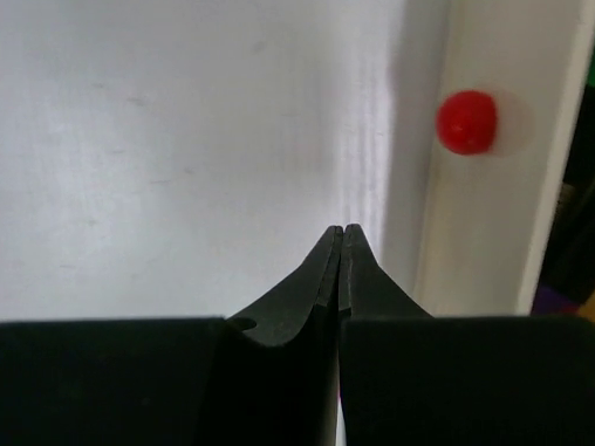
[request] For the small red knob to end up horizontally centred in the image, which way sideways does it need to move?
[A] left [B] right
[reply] A
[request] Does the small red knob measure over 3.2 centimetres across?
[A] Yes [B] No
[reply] B
